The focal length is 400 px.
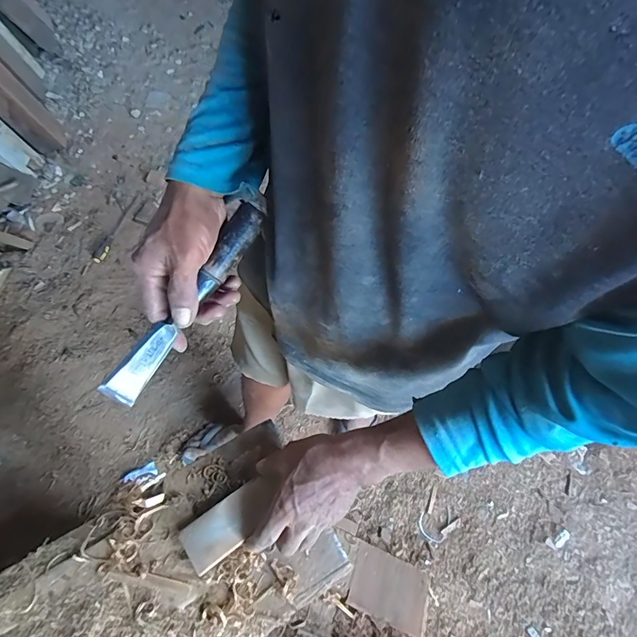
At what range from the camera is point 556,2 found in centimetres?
13.3

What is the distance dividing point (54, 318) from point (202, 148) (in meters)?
1.19

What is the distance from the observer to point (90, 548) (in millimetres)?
453

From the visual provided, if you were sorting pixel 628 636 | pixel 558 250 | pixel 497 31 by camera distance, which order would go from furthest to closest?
pixel 628 636 > pixel 558 250 > pixel 497 31

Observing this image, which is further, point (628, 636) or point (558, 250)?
point (628, 636)

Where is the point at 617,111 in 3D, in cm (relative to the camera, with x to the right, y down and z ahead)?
(11.3, -7.8, 15.3)

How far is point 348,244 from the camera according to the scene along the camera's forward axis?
12.06 inches

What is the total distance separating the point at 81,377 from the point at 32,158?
919mm

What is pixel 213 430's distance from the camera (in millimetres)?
1127

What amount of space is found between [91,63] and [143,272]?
216.2cm

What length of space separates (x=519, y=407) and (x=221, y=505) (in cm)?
33.8

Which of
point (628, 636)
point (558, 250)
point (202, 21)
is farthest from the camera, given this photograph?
point (202, 21)

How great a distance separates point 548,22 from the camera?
0.453 ft

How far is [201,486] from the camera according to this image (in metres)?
0.50

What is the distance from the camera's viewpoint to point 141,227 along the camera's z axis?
146.8 centimetres

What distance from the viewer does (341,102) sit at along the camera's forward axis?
0.22 m

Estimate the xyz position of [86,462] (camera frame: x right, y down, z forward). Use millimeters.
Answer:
(-644, 401, 1119)

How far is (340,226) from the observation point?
294mm

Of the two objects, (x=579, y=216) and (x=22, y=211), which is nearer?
(x=579, y=216)

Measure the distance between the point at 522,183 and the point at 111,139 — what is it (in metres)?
1.90

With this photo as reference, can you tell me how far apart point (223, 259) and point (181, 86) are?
1945 mm

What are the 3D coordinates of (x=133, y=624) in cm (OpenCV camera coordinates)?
(-19.2, 31.7, 42.0)
